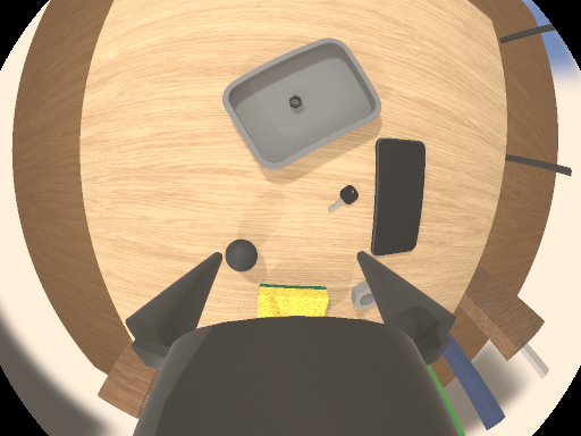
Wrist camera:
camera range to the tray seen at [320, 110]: 20.3 cm
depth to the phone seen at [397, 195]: 23.2 cm
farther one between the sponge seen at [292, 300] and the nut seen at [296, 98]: The sponge
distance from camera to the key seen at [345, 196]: 23.5 cm
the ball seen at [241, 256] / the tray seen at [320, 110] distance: 18.5 cm
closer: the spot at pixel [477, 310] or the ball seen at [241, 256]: The ball seen at [241, 256]
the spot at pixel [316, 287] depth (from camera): 27.4 cm
